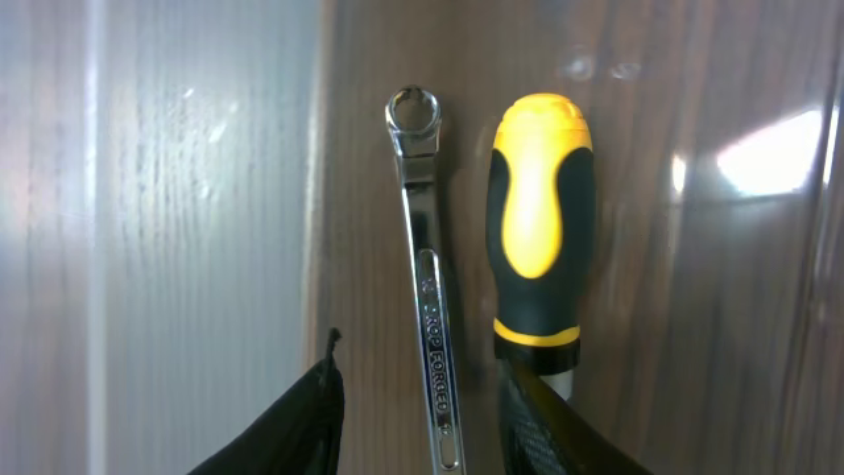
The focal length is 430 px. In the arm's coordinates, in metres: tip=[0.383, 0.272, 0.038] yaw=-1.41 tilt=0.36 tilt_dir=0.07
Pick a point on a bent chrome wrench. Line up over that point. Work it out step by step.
Bent chrome wrench: pixel (414, 143)
Going straight down, the gripper lands at: (414, 343)
Gap right in the image ≈ 0.000 m
Gap up in the image ≈ 0.060 m
Image right, in the arm's axes = (cos(yaw), sin(yaw)) = (cos(-1.41), sin(-1.41)) = (0.160, -0.987)
Image up, in the arm's axes = (-sin(yaw), cos(yaw)) = (0.987, 0.160)
Move = gap right * image right + gap up * image up = 0.000 * (0.160, -0.987) + 0.060 * (0.987, 0.160) = (0.059, 0.010) m
Goal = tip + move = (0.383, 0.272) + (0.059, 0.010) = (0.442, 0.282) m
Length of the move = sqrt(0.059^2 + 0.010^2) = 0.060 m
Lined up already (within 0.02 m)? 0.060 >= 0.02, so no
